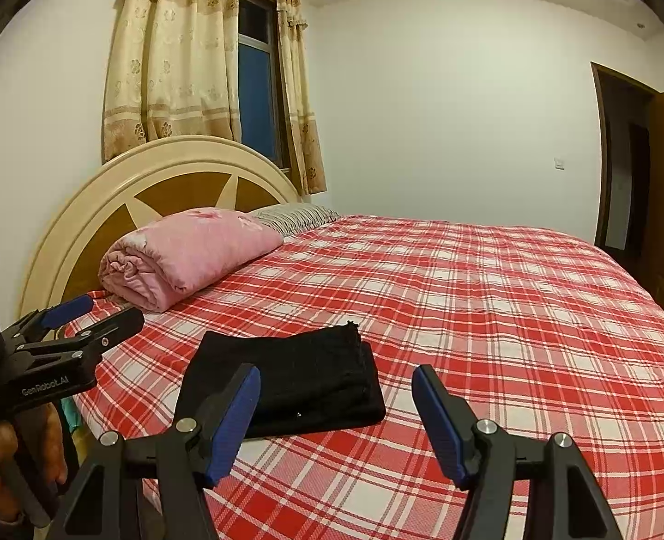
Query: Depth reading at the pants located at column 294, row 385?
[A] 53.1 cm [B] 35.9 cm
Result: [B]
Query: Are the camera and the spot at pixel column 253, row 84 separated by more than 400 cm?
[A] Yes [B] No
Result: [B]
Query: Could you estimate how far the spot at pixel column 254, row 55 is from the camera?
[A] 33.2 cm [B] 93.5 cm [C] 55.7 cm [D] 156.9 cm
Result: [D]
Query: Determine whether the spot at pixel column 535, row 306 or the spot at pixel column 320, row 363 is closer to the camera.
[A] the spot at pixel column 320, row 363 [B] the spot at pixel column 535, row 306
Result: [A]
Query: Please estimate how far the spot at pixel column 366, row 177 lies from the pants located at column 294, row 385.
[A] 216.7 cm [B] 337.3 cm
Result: [A]
